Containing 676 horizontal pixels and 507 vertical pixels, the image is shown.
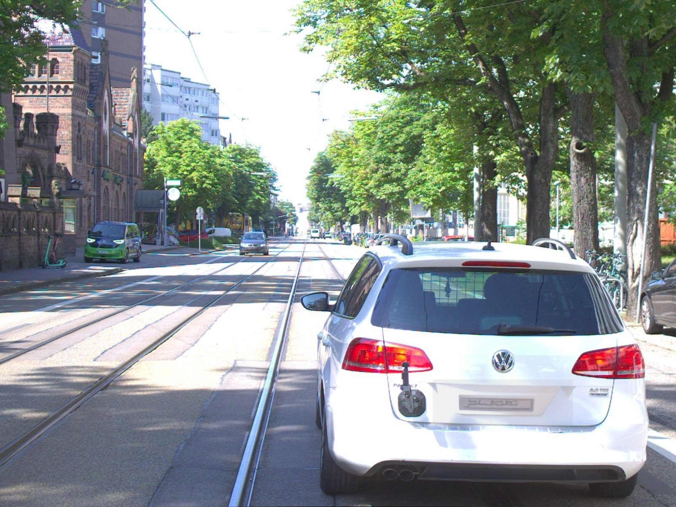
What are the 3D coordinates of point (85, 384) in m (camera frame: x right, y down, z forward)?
(-2.38, 1.22, 13.63)

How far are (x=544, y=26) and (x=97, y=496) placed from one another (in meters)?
25.1

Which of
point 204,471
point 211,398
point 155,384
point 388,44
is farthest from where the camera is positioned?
point 388,44

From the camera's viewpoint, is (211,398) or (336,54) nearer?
(211,398)

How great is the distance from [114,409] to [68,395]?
121 centimetres

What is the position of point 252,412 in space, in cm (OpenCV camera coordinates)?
(-70, 129, 1181)

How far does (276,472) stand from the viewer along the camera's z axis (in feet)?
29.4

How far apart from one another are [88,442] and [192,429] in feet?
3.09

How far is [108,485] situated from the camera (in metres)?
8.40

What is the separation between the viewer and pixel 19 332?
20362 mm

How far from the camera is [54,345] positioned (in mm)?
17935

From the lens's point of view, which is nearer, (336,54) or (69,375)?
(69,375)

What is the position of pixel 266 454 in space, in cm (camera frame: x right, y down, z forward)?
(-49, 136, 985)

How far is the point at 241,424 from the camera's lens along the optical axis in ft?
36.4

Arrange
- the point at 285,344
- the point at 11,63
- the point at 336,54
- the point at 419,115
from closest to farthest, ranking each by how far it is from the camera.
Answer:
the point at 285,344
the point at 11,63
the point at 336,54
the point at 419,115

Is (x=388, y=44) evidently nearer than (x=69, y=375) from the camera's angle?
No

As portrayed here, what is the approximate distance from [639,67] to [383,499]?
1928 centimetres

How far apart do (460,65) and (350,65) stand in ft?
14.2

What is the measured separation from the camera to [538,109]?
40228mm

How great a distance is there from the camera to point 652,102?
84.4 ft

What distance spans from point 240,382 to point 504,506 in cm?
689

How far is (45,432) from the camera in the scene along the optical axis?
10.7m

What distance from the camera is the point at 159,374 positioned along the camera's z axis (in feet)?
48.2
